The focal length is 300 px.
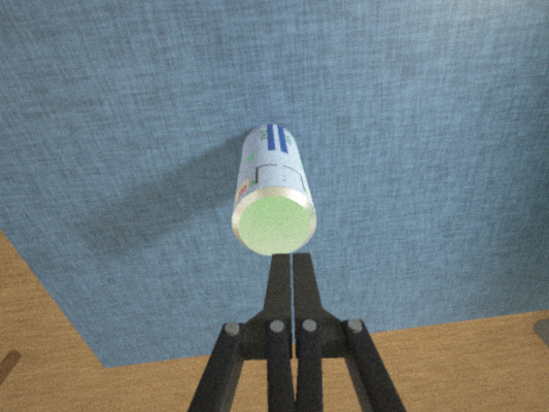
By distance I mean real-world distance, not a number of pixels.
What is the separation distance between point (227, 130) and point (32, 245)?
0.262 metres

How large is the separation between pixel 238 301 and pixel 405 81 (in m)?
0.329

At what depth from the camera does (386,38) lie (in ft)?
0.821

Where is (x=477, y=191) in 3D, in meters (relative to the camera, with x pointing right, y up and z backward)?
(0.234, 0.017, -0.333)

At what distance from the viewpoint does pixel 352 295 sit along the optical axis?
0.415 m

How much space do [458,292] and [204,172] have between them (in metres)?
0.390

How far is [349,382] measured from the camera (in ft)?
7.357

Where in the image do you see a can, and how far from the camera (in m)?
(272,195), 0.173 m

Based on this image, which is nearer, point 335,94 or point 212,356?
point 212,356

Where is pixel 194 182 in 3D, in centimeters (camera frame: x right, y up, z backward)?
(-8.3, 2.4, -31.5)

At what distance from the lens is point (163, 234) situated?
1.143ft

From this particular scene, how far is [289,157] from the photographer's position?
0.728 feet

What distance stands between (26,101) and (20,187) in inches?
3.66

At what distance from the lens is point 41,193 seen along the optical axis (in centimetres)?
31.6

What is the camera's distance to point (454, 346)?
2.064 metres

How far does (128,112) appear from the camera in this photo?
0.907ft
